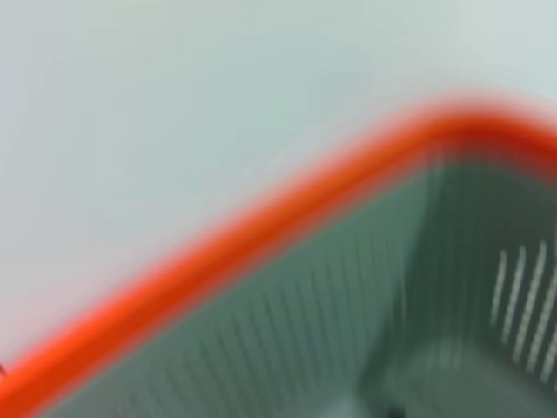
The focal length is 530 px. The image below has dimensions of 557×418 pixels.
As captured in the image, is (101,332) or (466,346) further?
(466,346)

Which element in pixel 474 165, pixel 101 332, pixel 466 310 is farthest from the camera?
pixel 466 310

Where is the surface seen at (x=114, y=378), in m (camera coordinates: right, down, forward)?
(-0.076, 0.080, 0.256)

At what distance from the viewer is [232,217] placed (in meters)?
0.261

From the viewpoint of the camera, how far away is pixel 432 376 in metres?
0.375

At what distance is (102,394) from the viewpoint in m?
0.257

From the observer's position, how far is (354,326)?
13.86 inches

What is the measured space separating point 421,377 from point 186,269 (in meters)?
0.211

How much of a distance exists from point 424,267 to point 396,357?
0.270 feet

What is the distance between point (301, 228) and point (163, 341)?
88mm

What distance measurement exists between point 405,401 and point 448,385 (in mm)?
32

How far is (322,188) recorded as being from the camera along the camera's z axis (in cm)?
26.8

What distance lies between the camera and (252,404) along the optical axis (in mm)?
337

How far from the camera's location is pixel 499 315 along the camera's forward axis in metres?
0.353

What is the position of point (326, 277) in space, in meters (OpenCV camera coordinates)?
(0.031, 0.037, 0.304)

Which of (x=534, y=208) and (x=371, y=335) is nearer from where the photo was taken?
(x=534, y=208)

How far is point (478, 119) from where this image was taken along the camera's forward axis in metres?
0.276

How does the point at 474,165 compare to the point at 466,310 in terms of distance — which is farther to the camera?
the point at 466,310

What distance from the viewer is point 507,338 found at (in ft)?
1.177

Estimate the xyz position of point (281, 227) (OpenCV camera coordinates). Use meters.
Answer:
(0.004, 0.008, 0.264)

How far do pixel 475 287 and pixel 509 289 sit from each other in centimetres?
2.1

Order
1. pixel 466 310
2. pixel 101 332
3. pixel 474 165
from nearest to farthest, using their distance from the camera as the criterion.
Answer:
pixel 101 332 → pixel 474 165 → pixel 466 310

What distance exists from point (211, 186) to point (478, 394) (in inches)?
9.57
